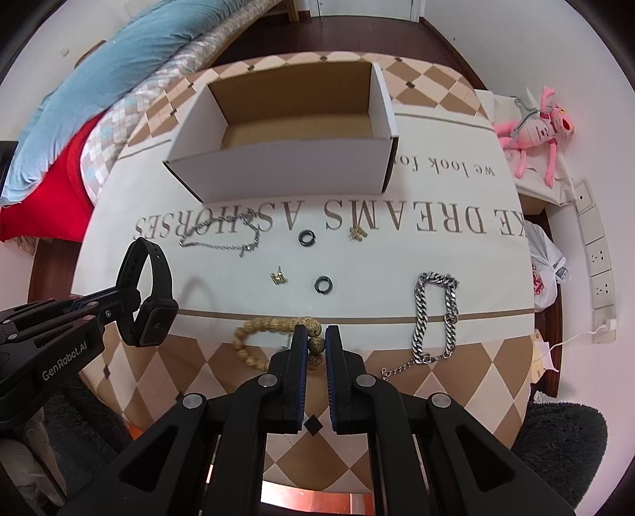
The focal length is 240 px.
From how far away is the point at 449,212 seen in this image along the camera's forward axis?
0.198 metres

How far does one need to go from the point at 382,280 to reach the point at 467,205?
0.117m

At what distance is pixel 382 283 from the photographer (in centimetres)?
19.0

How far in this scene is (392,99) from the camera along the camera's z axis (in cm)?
24.4

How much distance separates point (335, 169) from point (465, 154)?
161 mm

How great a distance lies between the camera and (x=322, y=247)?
20.4 centimetres

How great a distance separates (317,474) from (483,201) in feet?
0.972

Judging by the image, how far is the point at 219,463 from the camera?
41 millimetres

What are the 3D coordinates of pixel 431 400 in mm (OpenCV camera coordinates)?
(36, 41, 63)

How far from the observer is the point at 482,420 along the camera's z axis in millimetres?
148

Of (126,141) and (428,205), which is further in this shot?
(126,141)

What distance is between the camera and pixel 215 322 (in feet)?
0.652

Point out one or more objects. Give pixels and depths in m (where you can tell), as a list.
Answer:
- open white cardboard box [290, 159]: 0.174 m
- thin silver chain [222, 236]
- heavy silver chain [435, 318]
- white cloth [457, 254]: 0.188 m
- tan wooden bead bracelet [253, 328]
- pink plush toy [536, 131]

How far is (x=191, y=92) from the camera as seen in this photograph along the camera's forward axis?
12.18 inches

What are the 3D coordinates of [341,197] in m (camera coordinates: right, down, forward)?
(0.024, -0.066, 0.214)

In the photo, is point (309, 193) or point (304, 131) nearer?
point (309, 193)

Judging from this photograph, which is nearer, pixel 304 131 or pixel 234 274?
pixel 234 274

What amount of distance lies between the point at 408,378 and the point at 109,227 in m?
0.400
